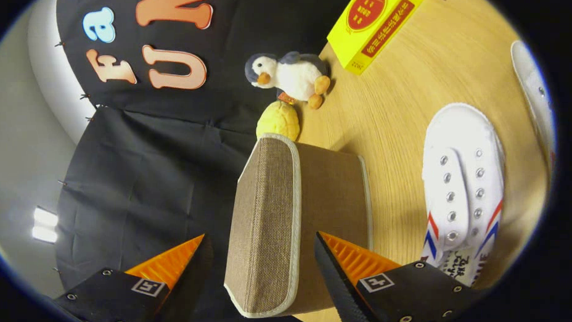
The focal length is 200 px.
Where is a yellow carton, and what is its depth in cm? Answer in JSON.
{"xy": [374, 22], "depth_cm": 24.2}
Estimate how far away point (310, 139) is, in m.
0.56
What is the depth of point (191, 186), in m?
1.08
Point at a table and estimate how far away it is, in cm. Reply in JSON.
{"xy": [414, 90], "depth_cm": 21.1}
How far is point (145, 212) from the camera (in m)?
0.96
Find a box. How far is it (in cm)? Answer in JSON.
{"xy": [285, 220], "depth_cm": 21.4}
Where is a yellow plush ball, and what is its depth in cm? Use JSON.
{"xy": [278, 120], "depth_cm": 57.3}
